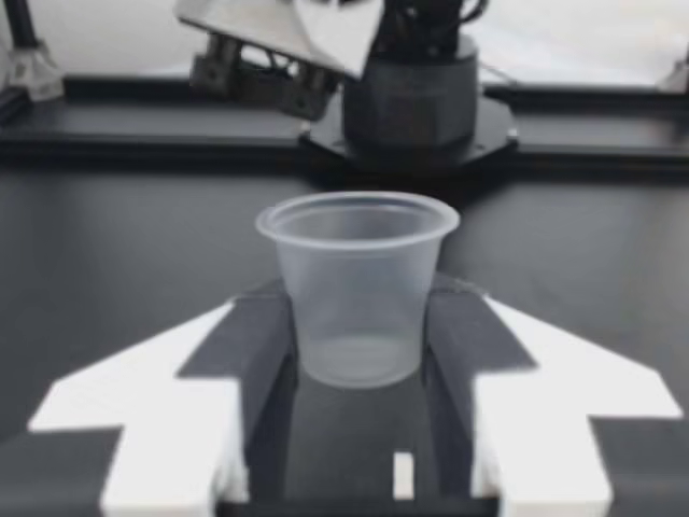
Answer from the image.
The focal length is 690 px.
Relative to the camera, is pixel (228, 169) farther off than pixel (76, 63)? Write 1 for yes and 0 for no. 0
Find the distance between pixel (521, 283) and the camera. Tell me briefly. Roughly 46.0 centimeters.
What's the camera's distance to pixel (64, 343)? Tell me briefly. 41.3 centimeters.
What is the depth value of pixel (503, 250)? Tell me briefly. About 49.6 centimeters from the camera.
